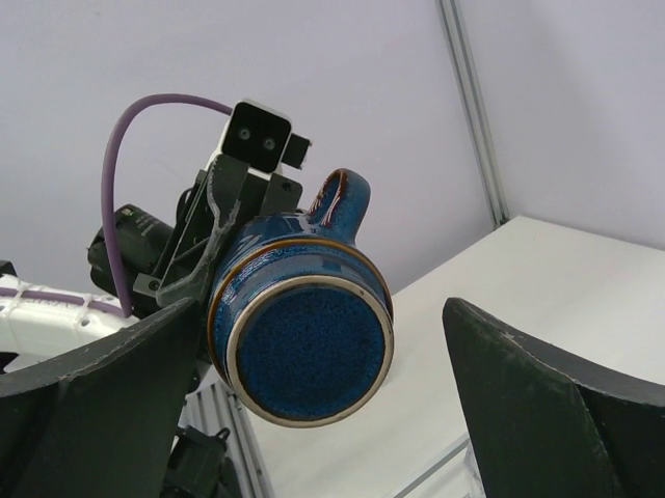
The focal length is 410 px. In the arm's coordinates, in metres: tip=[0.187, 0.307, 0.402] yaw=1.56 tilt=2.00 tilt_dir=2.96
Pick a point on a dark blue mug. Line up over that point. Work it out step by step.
Dark blue mug: at (301, 347)
Going straight down, the gripper lands at: (322, 307)
Offset right in the picture ≈ -0.003 m
Offset up in the picture ≈ -0.031 m
Picture right, in the arm's axes = (cos(yaw), sin(yaw)) = (cos(1.56), sin(1.56)) = (0.011, 1.000)
Picture up, in the arm's axes = (-sin(yaw), cos(yaw)) = (-1.000, 0.011)
Move = offset right × picture right + offset up × picture up = -0.003 × (0.011, 1.000) + (-0.031) × (-1.000, 0.011) = (0.031, -0.003) m
New position = tip + move = (0.187, 0.307) + (0.031, -0.003) = (0.218, 0.304) m
Length of the move = √(0.031² + (-0.003)²) = 0.031 m
Lined up already (within 0.02 m)? 0.031 ≥ 0.02, so no
